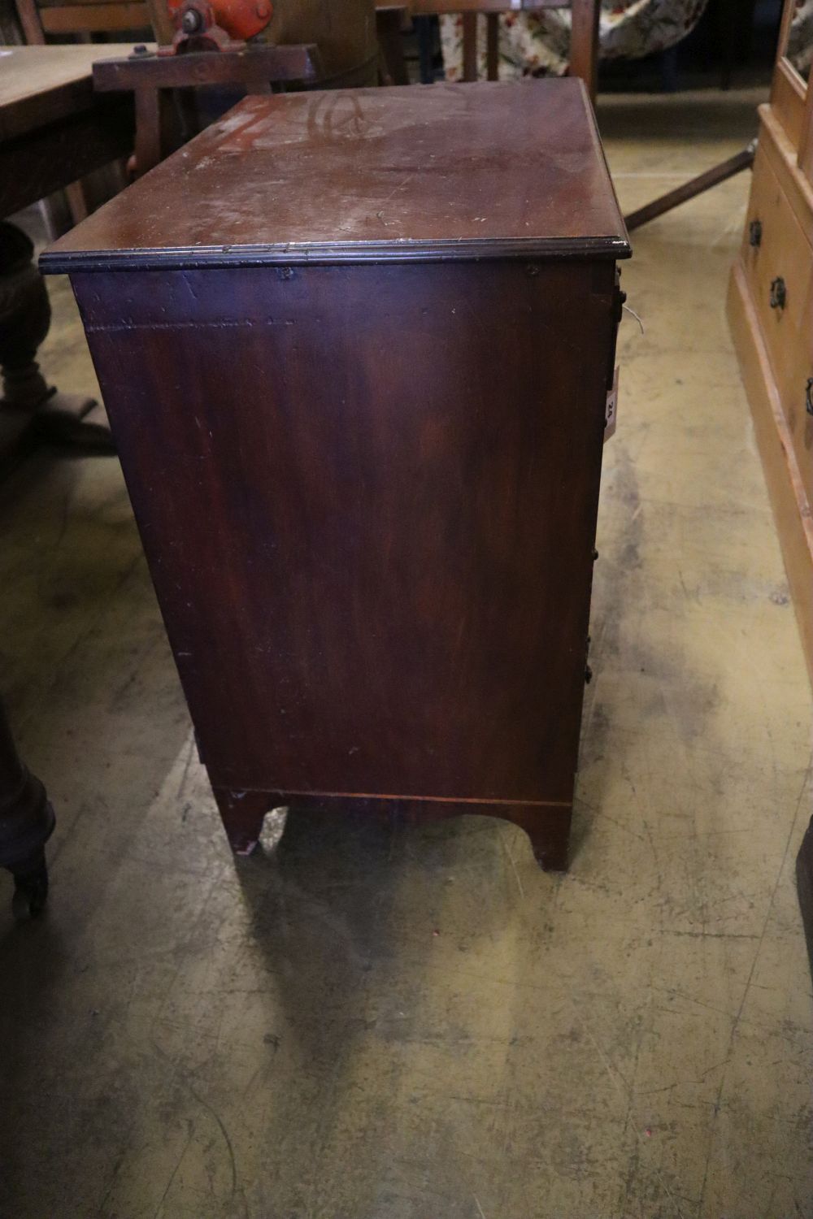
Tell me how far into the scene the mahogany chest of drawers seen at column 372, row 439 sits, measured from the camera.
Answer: Roughly 1.31 meters from the viewpoint.
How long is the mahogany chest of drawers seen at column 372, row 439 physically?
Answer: It's about 0.73 meters long.
